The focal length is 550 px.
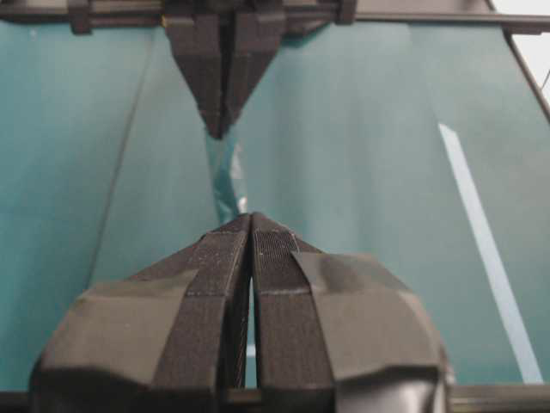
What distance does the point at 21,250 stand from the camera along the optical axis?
1.539ft

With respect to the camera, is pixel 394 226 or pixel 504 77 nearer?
pixel 394 226

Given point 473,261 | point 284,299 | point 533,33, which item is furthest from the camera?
point 533,33

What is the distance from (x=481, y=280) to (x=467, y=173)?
131 millimetres

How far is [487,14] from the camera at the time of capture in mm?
753

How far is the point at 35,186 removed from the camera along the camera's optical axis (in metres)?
0.522

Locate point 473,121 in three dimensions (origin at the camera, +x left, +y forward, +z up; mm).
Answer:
(-229, 598, 89)

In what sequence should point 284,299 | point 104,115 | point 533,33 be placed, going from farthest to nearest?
point 533,33 → point 104,115 → point 284,299

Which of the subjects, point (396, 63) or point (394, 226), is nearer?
point (394, 226)

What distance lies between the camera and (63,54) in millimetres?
682

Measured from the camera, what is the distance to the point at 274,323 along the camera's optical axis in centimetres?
7.8

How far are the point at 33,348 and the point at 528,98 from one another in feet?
1.888

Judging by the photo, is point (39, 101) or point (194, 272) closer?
point (194, 272)

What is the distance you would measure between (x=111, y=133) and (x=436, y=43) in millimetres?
429

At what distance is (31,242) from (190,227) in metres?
0.138

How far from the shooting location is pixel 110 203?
50.8cm

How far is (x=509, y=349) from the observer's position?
16.15 inches

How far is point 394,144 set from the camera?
0.568 meters

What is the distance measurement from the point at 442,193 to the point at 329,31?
31.1cm

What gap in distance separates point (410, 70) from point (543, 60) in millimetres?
181

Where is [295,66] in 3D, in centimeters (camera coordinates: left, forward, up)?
(-3.7, 66.7, 16.6)

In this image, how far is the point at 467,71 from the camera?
2.182 feet

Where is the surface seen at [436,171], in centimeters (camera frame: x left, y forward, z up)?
(-17.0, 54.2, 3.1)
